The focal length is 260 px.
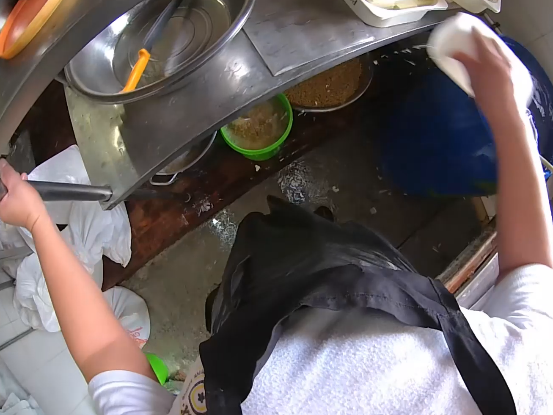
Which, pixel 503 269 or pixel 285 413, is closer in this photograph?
pixel 285 413

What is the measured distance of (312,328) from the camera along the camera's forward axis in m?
0.212

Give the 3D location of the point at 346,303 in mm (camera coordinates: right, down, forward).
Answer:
(49, 68, 171)

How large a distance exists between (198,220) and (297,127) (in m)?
0.707

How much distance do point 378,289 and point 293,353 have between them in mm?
88

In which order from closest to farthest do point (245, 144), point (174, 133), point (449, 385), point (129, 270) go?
point (449, 385) → point (174, 133) → point (245, 144) → point (129, 270)

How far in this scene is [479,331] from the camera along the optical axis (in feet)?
0.507

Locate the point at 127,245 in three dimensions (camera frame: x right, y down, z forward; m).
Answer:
(-0.832, 0.205, 1.265)

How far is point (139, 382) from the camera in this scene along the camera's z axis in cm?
21.7

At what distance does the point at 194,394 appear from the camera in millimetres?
176

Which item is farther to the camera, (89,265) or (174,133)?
(89,265)

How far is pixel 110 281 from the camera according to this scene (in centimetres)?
125.8

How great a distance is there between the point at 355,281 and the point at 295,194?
1233 millimetres

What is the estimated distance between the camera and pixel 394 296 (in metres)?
0.183

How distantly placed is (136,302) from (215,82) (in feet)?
4.601

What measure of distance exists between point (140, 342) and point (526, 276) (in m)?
1.884

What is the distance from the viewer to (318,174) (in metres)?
1.395

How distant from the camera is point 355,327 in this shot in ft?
0.647

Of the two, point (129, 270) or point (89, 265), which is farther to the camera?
point (129, 270)

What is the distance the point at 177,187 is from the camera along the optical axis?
1.233 m

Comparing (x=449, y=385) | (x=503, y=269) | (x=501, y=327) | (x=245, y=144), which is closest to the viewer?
(x=449, y=385)

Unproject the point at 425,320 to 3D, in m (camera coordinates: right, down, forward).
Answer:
(0.116, 0.090, 0.168)

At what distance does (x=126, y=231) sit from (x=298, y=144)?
1.037m
